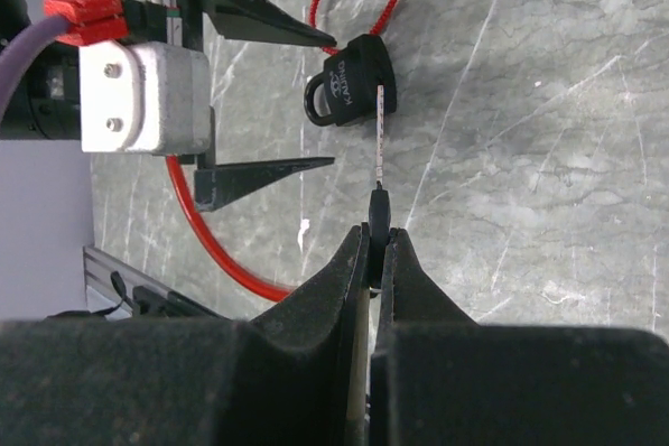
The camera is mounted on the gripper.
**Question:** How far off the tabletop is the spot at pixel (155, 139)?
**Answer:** roughly 0.194m

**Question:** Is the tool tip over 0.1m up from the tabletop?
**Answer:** yes

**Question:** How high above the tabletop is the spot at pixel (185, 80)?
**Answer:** roughly 0.182m

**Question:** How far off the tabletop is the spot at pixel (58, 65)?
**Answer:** roughly 0.194m

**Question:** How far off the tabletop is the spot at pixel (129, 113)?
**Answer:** roughly 0.200m

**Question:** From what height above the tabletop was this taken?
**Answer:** roughly 0.277m

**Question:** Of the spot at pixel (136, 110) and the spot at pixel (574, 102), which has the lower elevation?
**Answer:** the spot at pixel (574, 102)

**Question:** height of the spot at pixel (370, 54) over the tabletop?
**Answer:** roughly 0.022m

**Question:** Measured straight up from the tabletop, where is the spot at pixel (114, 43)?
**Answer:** roughly 0.201m

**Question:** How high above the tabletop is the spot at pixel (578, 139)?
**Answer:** roughly 0.000m

